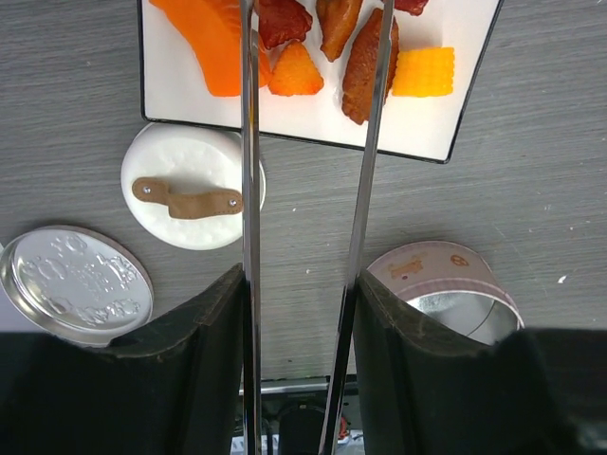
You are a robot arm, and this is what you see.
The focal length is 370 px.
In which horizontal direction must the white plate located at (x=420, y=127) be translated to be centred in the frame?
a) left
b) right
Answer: a) left
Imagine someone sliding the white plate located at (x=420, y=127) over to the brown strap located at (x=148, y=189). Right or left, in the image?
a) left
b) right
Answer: a) left
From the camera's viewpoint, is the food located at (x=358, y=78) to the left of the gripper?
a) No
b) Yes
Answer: a) No
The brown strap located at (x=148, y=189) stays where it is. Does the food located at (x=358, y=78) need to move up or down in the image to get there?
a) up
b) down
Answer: b) down
